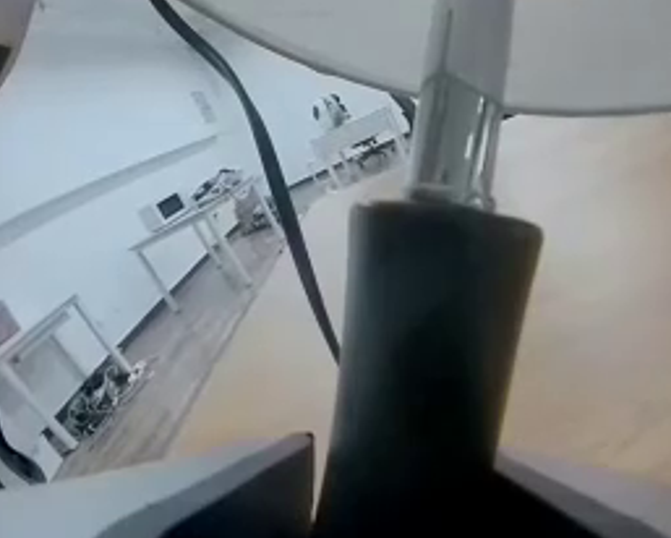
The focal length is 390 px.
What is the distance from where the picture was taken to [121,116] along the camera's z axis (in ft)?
12.931

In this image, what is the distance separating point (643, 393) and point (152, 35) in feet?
19.635

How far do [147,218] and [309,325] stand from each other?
335.2 cm

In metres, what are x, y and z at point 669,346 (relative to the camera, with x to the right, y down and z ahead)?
(0.225, 0.059, 0.212)

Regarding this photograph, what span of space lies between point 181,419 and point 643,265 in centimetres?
215.4

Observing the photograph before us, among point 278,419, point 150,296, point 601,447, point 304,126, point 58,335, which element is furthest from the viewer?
point 304,126

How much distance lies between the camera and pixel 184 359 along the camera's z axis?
2641 mm

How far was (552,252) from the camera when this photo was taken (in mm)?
378

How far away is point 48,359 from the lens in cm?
269.8

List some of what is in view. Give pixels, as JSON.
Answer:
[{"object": "dark stem", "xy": [413, 330]}]

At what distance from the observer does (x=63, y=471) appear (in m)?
2.059

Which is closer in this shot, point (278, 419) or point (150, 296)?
point (278, 419)

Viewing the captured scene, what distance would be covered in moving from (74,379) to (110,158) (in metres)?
2.145

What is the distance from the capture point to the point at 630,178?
16.22 inches

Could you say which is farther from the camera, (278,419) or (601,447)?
(278,419)

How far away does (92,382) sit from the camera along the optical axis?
2.661 meters

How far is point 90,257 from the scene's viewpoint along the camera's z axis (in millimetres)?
3275

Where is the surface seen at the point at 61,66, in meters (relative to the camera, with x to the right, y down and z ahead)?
(-2.713, -1.858, 3.227)
